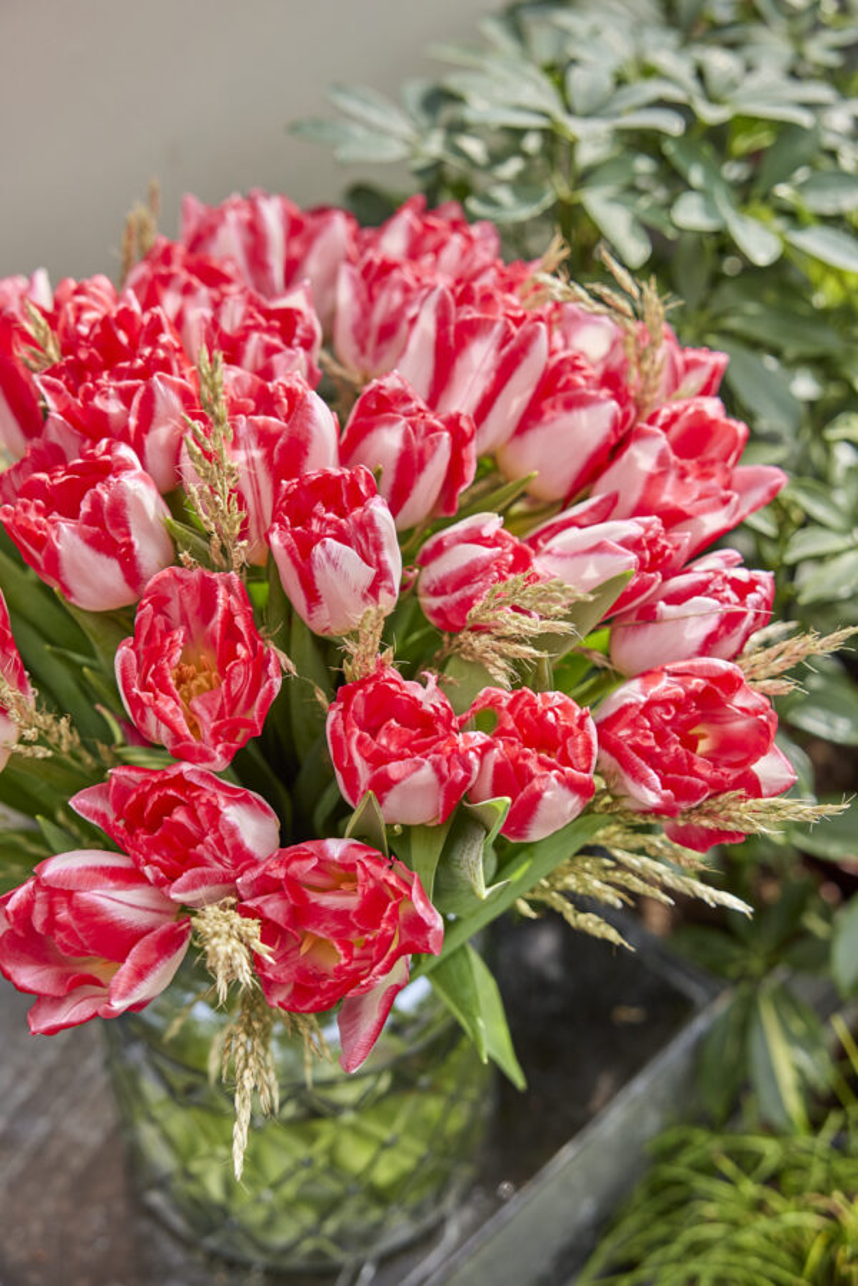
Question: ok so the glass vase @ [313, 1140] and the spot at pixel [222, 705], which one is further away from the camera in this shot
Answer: glass vase @ [313, 1140]

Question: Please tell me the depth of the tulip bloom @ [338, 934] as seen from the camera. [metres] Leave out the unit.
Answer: 0.570

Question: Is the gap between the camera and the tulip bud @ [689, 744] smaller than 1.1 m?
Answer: yes

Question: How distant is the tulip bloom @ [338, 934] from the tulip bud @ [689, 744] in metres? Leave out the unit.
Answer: 0.144

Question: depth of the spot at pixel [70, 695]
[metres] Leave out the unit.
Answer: 0.707

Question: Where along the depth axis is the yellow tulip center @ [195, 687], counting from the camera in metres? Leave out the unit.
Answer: 0.594

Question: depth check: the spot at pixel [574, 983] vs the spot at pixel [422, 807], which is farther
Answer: spot at pixel [574, 983]

